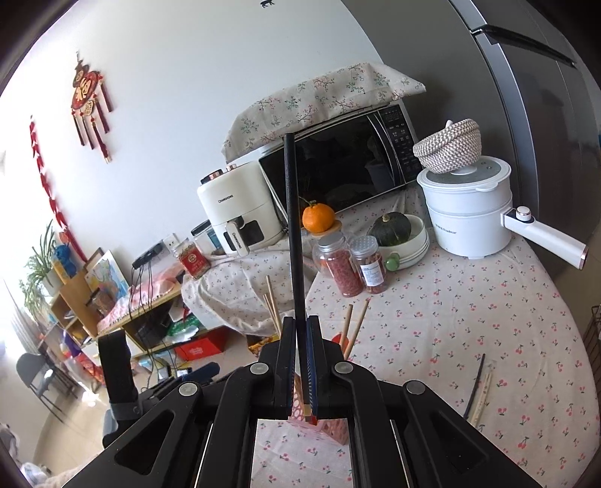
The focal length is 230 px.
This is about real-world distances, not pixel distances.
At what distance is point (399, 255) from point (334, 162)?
1.015 ft

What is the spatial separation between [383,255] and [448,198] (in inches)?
7.34

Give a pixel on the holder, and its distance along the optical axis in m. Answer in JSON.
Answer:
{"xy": [331, 428], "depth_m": 0.226}

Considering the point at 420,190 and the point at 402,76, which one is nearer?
the point at 402,76

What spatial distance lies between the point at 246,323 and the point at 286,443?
0.555 meters

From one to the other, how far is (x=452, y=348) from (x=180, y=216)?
111.5 centimetres

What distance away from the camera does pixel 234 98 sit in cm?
75.0

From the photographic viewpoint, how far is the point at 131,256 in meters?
1.024

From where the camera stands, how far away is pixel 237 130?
1.660 feet

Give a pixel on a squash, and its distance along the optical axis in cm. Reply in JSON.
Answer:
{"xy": [394, 229], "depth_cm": 49.3}

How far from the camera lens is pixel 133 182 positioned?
869mm

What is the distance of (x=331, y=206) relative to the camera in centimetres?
64.9

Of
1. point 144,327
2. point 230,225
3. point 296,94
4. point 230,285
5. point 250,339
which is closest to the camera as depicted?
point 296,94

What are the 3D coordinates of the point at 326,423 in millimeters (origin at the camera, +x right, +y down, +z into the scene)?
(28, 182, 218)

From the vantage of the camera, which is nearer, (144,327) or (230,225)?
(230,225)

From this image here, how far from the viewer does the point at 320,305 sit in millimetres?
544

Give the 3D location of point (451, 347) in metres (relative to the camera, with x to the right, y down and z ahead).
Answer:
(0.240, 0.134, 0.300)

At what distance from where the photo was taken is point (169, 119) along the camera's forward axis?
0.761 meters

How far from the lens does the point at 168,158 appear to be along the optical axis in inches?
33.24

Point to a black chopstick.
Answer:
(292, 225)
